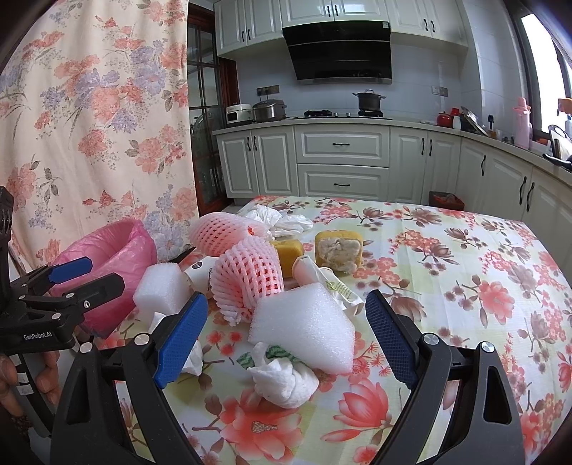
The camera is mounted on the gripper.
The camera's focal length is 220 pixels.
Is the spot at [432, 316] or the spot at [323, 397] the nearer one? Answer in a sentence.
The spot at [323, 397] is the nearer one.

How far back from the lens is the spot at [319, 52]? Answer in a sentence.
I'd estimate 1.40 meters.

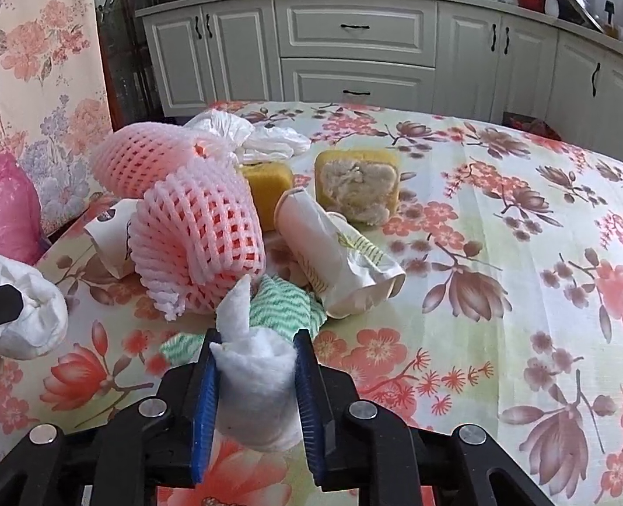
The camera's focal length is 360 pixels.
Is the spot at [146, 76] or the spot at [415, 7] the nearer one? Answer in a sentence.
The spot at [415, 7] is the nearer one.

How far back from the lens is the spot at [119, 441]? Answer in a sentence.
I'd estimate 0.06 meters.

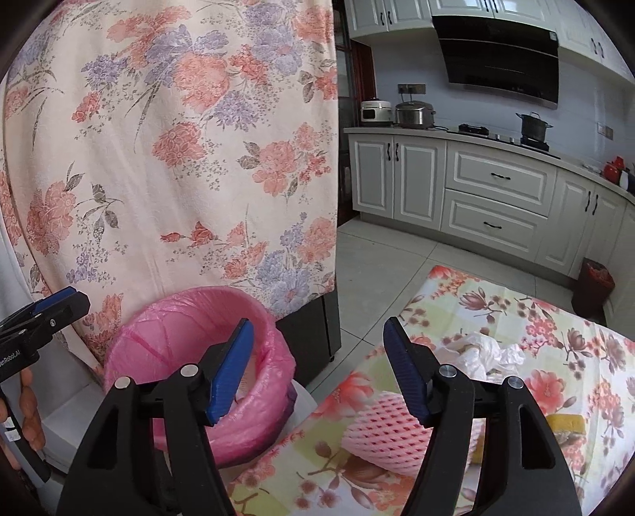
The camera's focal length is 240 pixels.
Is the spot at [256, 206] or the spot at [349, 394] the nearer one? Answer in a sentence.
The spot at [349, 394] is the nearer one.

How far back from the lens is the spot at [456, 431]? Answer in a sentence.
I'd estimate 0.05 meters.

